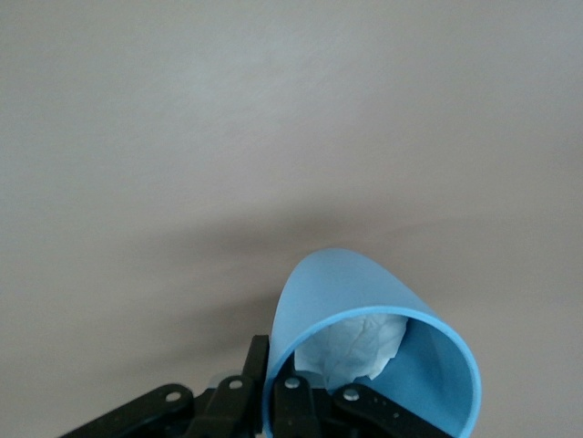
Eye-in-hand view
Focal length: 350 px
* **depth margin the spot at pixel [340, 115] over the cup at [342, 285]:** 95 millimetres.
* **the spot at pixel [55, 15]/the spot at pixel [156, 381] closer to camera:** The spot at pixel [55, 15].
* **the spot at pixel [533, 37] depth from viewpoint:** 249 millimetres.
